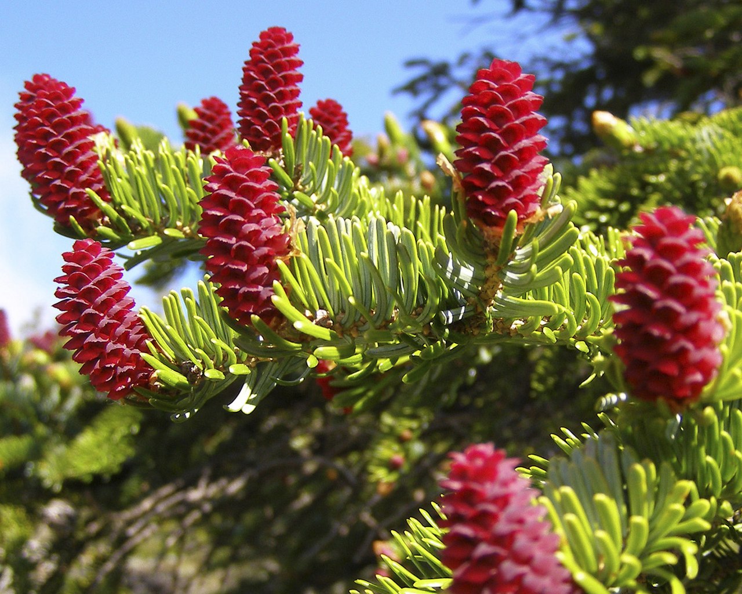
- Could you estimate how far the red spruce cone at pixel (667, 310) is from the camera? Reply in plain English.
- Relative to the camera, the red spruce cone at pixel (667, 310) sits at a depth of 9.1 inches.
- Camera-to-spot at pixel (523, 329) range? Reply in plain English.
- The spot at pixel (523, 329) sits 11.9 inches from the camera.
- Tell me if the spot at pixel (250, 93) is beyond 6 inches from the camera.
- yep
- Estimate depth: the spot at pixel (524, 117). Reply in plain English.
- The estimated depth of the spot at pixel (524, 117) from the camera is 10.3 inches.
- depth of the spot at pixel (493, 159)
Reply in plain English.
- From the lens, the spot at pixel (493, 159) is about 10.2 inches away.
